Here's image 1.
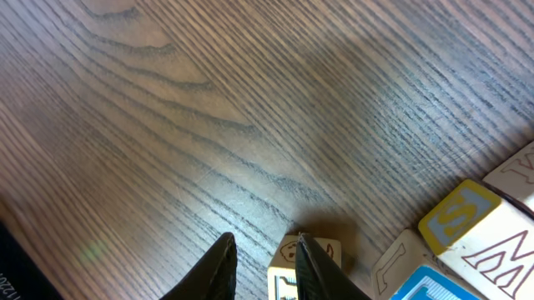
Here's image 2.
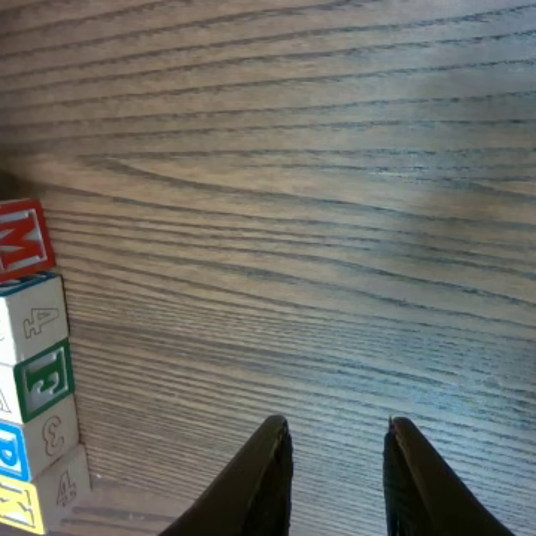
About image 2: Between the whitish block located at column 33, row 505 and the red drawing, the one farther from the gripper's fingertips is the whitish block.
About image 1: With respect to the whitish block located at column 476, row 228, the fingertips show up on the left side of the frame.
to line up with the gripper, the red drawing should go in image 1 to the left.
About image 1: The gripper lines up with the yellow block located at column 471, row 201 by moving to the right.
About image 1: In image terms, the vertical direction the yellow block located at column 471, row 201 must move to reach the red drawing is down.
